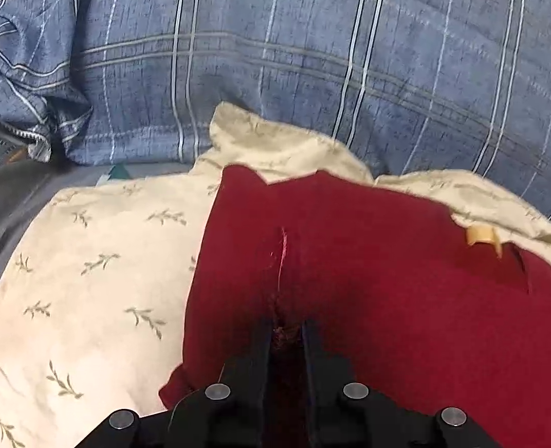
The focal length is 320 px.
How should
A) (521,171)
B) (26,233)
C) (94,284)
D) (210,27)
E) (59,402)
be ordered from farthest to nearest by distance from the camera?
(521,171), (210,27), (26,233), (94,284), (59,402)

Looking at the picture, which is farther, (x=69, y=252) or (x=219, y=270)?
(x=69, y=252)

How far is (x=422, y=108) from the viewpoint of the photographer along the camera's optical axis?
0.921ft

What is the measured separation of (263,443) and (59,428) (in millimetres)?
122

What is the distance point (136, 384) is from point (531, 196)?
0.45m

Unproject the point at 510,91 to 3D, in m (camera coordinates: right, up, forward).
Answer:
(0.260, 0.156, 0.263)

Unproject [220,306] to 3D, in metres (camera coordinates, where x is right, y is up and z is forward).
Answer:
(-0.026, -0.038, 0.145)

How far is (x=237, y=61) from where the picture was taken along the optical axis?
26.7 centimetres

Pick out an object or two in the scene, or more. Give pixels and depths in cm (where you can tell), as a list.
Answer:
- dark red sweater [436,319]
- big blue plaid pillow [333,51]: 26.4 cm
- cream leaf-print pillow [75,288]: 16.7 cm

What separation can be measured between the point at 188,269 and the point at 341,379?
0.13m

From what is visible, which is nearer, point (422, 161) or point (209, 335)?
point (209, 335)

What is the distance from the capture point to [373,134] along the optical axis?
297 mm

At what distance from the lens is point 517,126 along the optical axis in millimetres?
276

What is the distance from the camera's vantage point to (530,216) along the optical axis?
310 mm

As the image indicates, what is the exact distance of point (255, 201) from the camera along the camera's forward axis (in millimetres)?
201

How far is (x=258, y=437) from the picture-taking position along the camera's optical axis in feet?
0.21

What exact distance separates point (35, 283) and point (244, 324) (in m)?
0.15

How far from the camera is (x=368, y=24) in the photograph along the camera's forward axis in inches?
9.94
